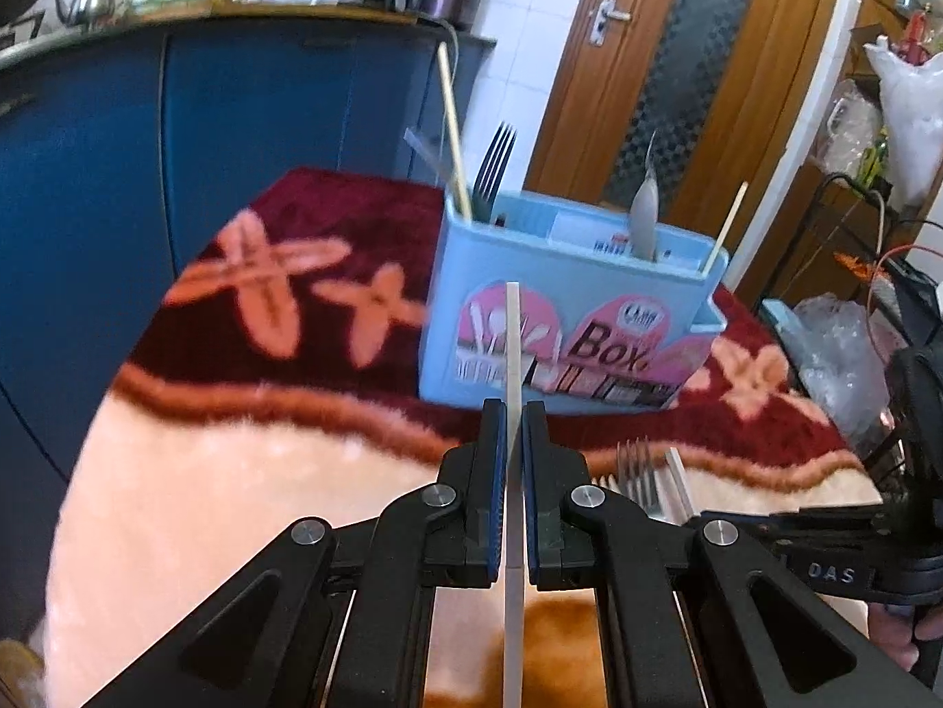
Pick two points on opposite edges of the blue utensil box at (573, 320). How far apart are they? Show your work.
True size: about 13.0 cm
Edge pixels: (568, 413), (581, 204)
Size in pixels = sqrt((581 - 568)^2 + (413 - 204)^2) = 209 px
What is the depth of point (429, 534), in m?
0.073
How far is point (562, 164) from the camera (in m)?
1.449
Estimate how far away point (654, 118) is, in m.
1.310
